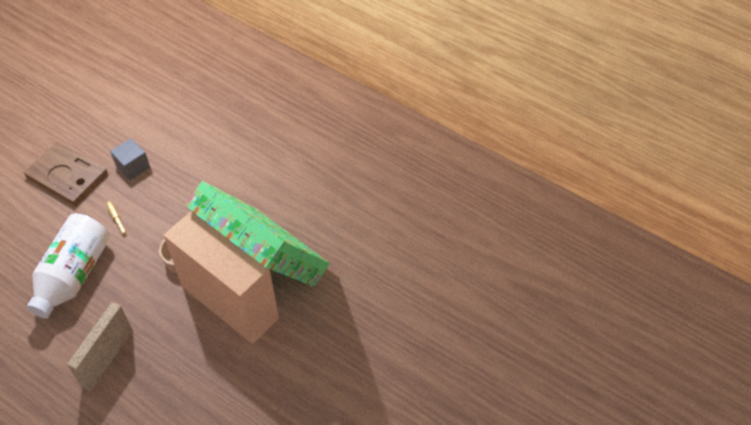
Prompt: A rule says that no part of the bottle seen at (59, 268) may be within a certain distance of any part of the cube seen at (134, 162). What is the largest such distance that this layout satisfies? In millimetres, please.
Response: 109

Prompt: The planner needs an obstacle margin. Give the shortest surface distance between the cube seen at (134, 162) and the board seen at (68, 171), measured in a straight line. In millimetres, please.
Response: 16

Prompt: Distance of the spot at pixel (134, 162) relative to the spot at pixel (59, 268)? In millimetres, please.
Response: 209

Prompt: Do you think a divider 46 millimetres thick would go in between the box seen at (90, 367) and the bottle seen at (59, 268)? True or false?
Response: True.

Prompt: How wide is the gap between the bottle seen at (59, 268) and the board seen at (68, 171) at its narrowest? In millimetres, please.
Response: 49

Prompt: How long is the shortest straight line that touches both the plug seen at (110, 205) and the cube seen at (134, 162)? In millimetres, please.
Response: 46

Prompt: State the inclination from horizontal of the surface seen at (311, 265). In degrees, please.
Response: 90

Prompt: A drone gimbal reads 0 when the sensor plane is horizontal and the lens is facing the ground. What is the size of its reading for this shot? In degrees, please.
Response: 35

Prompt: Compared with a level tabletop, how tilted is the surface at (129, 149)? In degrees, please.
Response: 0

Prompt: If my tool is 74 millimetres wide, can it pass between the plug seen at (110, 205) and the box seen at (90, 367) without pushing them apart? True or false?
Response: True.

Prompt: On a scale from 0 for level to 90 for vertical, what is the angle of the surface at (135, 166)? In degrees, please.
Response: 90

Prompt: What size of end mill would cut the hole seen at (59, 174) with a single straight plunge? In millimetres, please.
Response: 35

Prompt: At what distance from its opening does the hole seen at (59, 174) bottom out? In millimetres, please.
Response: 4

